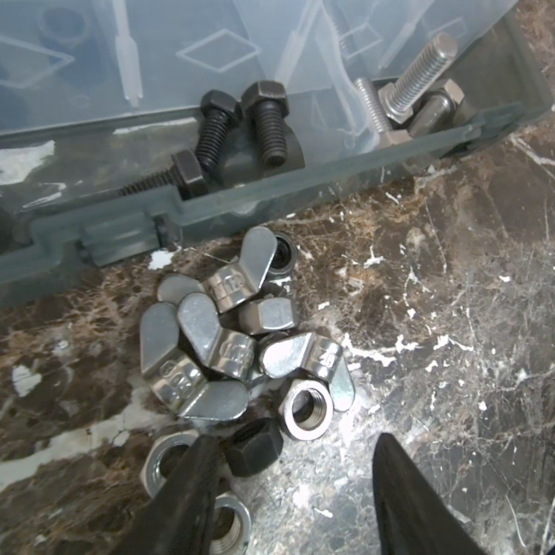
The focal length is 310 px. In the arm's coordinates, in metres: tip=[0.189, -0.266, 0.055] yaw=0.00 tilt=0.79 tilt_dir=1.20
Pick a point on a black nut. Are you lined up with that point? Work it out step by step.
Black nut: at (254, 446)
Going straight down, the gripper lands at: (264, 437)
Gap right in the picture ≈ -0.004 m
Gap up in the picture ≈ -0.003 m
Picture right, in the arm's axes = (cos(yaw), sin(yaw)) = (cos(0.00), sin(0.00)) = (1.000, 0.000)
Picture up, in the arm's axes = (-sin(yaw), cos(yaw)) = (0.000, 1.000)
Move = gap right · picture right + gap up · picture up = -0.004 · (1.000, 0.000) + (-0.003) · (0.000, 1.000) = (-0.004, -0.003) m
Goal = tip + move = (0.189, -0.266) + (-0.004, -0.003) = (0.185, -0.269) m
Length of the move = √((-0.004)² + (-0.003)²) = 0.005 m
Lined up (within 0.02 m)? 0.005 < 0.02, so yes
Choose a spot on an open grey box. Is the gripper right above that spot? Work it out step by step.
Open grey box: at (122, 231)
Going straight down, the gripper lands at: (264, 437)
Gap right in the picture ≈ -0.053 m
Gap up in the picture ≈ 0.062 m
Picture right, in the arm's axes = (cos(yaw), sin(yaw)) = (cos(0.00), sin(0.00)) = (1.000, 0.000)
Picture up, in the arm's axes = (-sin(yaw), cos(yaw)) = (0.000, 1.000)
Move = gap right · picture right + gap up · picture up = -0.053 · (1.000, 0.000) + 0.062 · (0.000, 1.000) = (-0.053, 0.062) m
Goal = tip + move = (0.189, -0.266) + (-0.053, 0.062) = (0.136, -0.204) m
Length of the move = √((-0.053)² + 0.062²) = 0.082 m
Lined up (within 0.02 m)? 0.082 ≥ 0.02, so no
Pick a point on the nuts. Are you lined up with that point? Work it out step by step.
Nuts: at (219, 346)
Going straight down, the gripper lands at: (264, 437)
Gap right in the picture ≈ -0.018 m
Gap up in the picture ≈ 0.032 m
Picture right, in the arm's axes = (cos(yaw), sin(yaw)) = (cos(0.00), sin(0.00)) = (1.000, 0.000)
Picture up, in the arm's axes = (-sin(yaw), cos(yaw)) = (0.000, 1.000)
Move = gap right · picture right + gap up · picture up = -0.018 · (1.000, 0.000) + 0.032 · (0.000, 1.000) = (-0.018, 0.032) m
Goal = tip + move = (0.189, -0.266) + (-0.018, 0.032) = (0.171, -0.234) m
Length of the move = √((-0.018)² + 0.032²) = 0.037 m
Lined up (within 0.02 m)? 0.037 ≥ 0.02, so no
